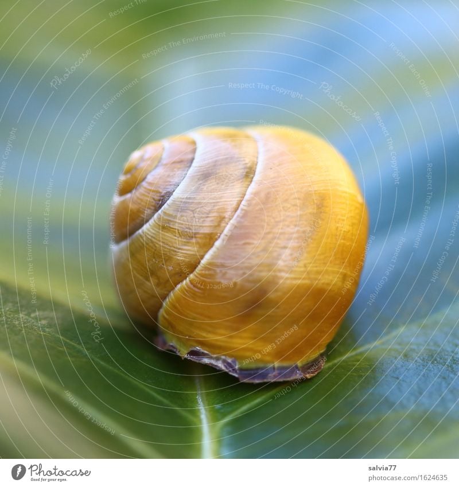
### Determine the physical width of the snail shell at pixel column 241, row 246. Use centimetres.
I'd put it at 2.0 centimetres.

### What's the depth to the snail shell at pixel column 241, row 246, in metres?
About 0.046 metres.

